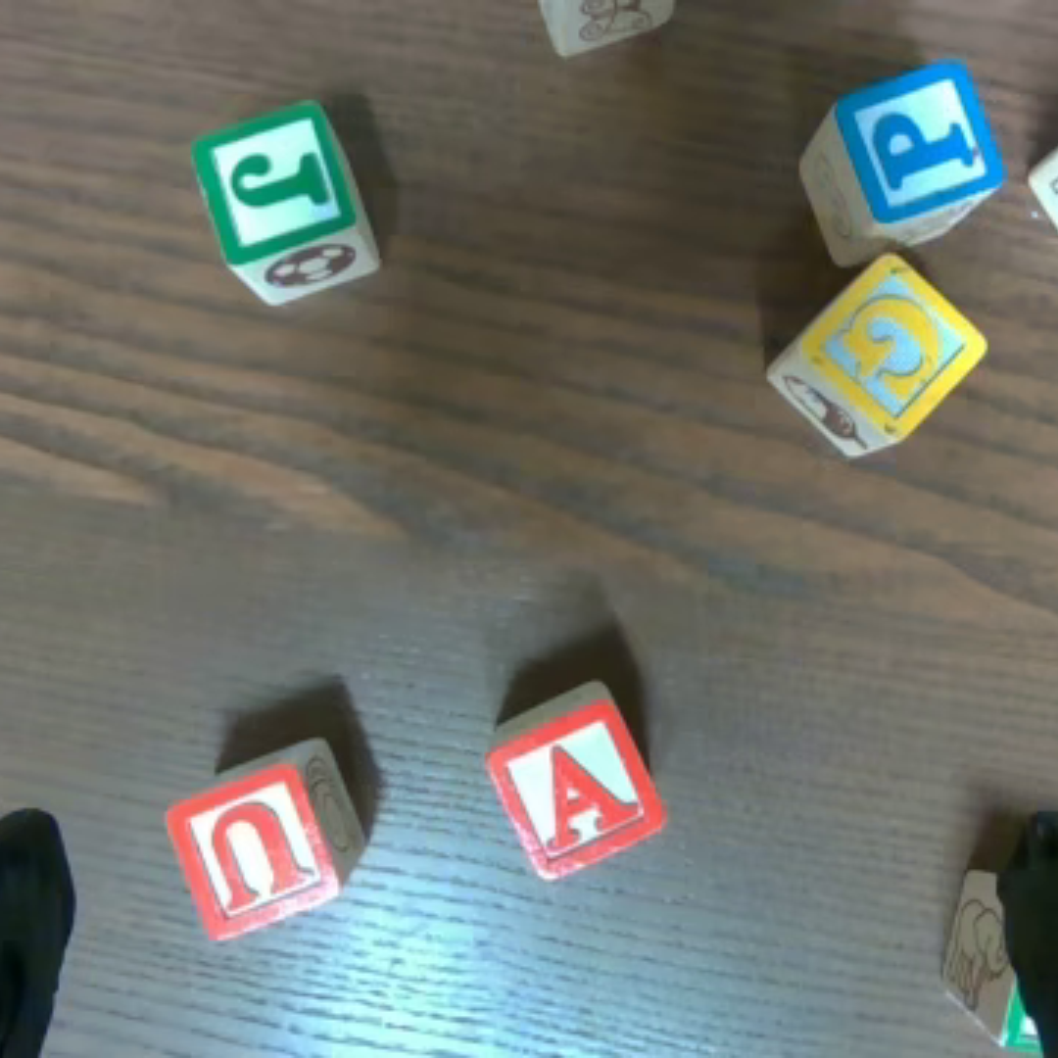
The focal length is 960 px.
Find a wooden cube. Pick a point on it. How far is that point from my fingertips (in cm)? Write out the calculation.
Where the fingertips would meet: at (517, 869), depth ≈ 9.5 cm
Wooden cube: at (268, 833), depth ≈ 20.0 cm
Ahead = object depth - fingertip depth = 20.0 - 9.5 = 10.5 cm
Right of the fingertips ≈ -5.3 cm
Down from the fingertips ≈ 3.0 cm
Total distance = sqrt(ahead^2 + right^2 + down^2) = sqrt(10.5^2 + (-5.3)^2 + 3.0^2) = 12.1 cm
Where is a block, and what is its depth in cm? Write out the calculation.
Location: (268, 163)
Opposite edges: (255, 117), (314, 293)
Apparent span = sqrt((314 - 255)^2 + (293 - 117)^2) = 186 px
True span ≈ 4.0 cm
Distance = focal length * true span / apparent span = 960 * 4.0 / 186 = 20.6 cm
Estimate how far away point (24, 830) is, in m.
0.090
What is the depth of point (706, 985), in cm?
22.7
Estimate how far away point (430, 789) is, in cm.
23.0
